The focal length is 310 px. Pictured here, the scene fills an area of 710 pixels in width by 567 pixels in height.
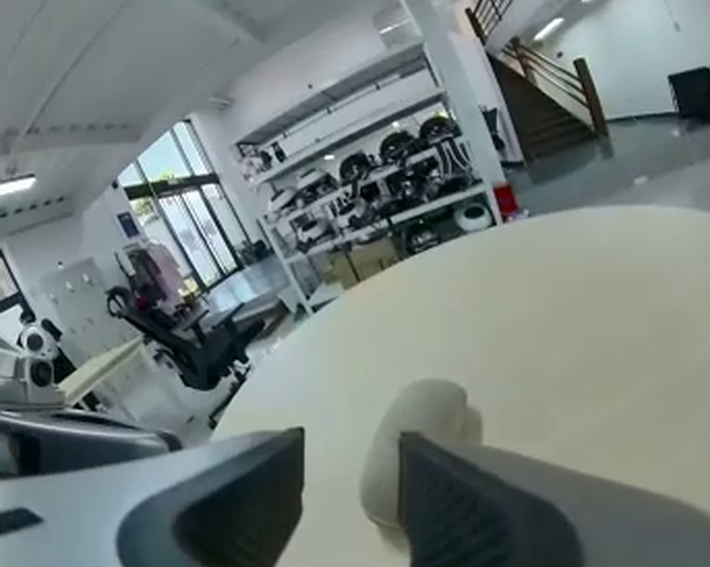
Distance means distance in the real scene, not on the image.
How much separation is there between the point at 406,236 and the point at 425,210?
1.299 ft

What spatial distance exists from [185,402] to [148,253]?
3212mm

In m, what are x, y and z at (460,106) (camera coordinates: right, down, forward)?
(0.904, -1.516, 2.379)

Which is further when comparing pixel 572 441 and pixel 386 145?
pixel 386 145

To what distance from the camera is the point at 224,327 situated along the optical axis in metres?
1.88

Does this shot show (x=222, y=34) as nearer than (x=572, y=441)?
No

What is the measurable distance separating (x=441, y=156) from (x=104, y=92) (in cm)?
311.6

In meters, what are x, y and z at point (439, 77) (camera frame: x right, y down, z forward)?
(0.738, -1.793, 2.368)

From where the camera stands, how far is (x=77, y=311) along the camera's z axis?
319.4 centimetres

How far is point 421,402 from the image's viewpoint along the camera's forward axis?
11.80 inches

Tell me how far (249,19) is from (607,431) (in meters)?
3.59

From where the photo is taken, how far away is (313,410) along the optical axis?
459 mm

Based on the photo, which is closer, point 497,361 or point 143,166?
point 497,361

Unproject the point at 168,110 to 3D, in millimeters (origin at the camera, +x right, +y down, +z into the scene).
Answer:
(-2101, -1944, 2939)

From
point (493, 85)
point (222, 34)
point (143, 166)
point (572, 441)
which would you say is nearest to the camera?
point (572, 441)

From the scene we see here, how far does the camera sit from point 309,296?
127.64 inches

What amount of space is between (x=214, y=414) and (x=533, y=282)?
217.6cm

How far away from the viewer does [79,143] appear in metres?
2.42

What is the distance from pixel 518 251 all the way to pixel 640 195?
9.061 feet

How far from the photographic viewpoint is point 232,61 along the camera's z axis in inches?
105.40

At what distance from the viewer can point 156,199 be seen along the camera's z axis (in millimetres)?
5170

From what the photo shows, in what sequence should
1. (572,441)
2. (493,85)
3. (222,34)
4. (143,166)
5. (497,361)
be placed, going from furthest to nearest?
(143,166) → (493,85) → (222,34) → (497,361) → (572,441)

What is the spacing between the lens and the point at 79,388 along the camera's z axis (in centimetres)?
151.2
